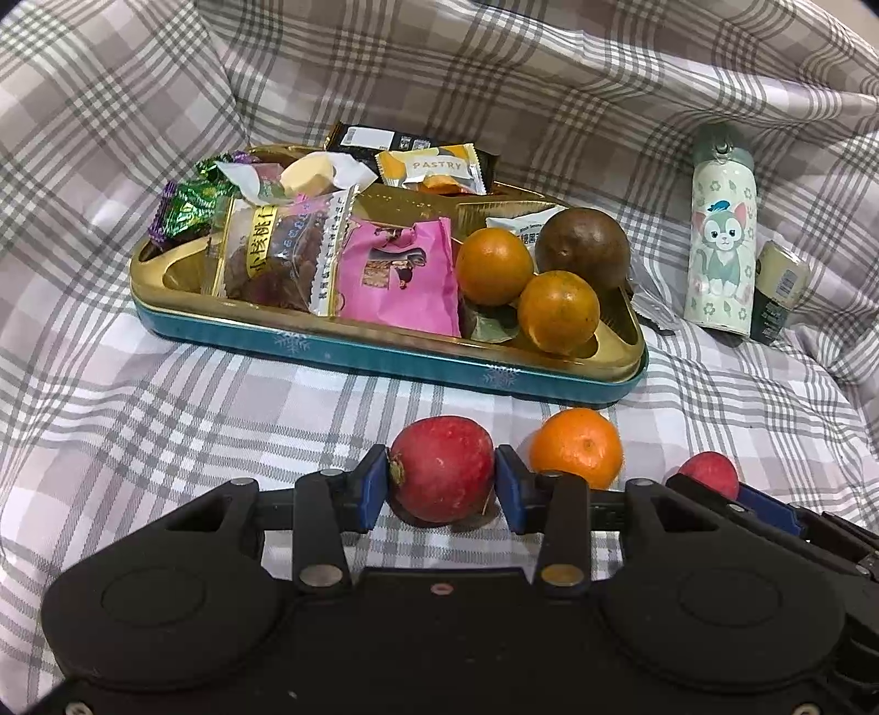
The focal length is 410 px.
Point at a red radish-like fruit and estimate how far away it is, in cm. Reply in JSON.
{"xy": [443, 468], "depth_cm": 12.8}
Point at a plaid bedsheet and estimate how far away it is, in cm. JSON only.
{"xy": [165, 385], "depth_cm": 16.3}
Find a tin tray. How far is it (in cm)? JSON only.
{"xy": [385, 358], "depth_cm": 18.6}
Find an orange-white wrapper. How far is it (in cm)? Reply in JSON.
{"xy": [434, 169], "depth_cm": 27.8}
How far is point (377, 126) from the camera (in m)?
0.31
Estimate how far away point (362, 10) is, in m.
0.21
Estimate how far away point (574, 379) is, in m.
0.19
